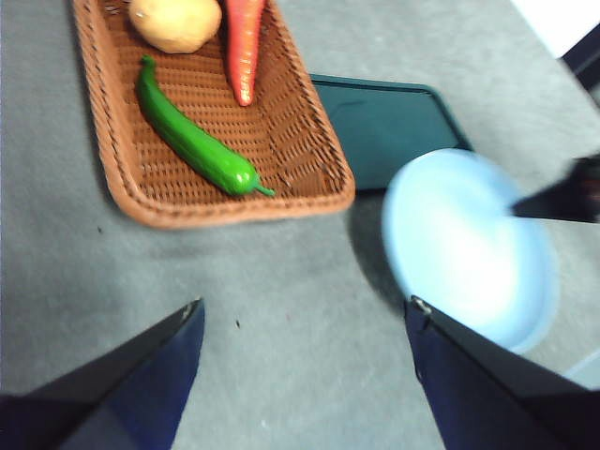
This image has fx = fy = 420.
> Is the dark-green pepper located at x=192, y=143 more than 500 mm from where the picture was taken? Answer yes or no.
No
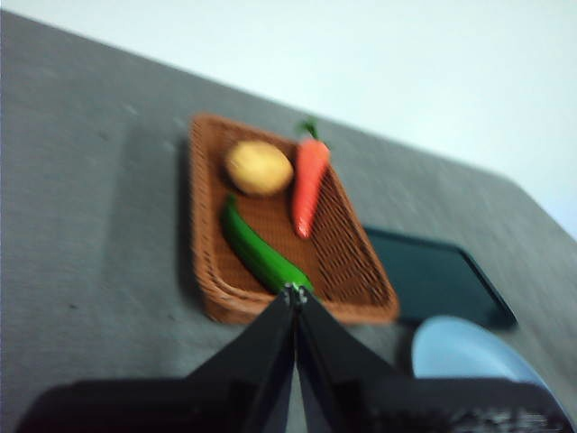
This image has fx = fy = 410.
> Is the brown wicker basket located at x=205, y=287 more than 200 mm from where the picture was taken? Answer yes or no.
Yes
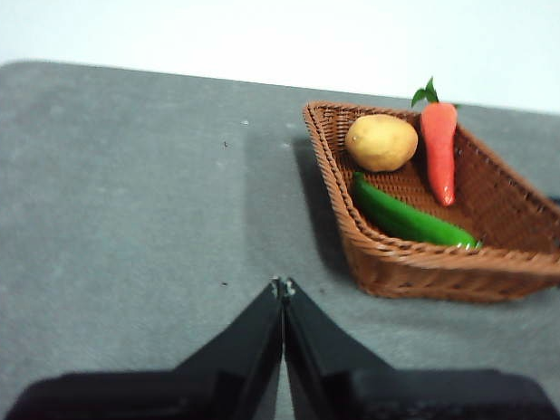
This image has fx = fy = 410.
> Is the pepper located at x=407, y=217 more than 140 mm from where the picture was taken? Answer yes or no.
Yes
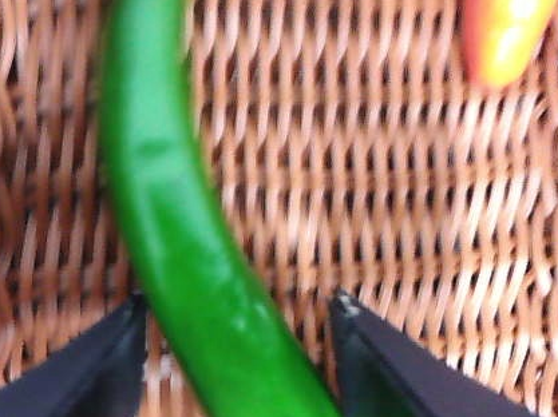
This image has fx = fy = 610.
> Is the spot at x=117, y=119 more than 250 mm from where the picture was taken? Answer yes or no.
No
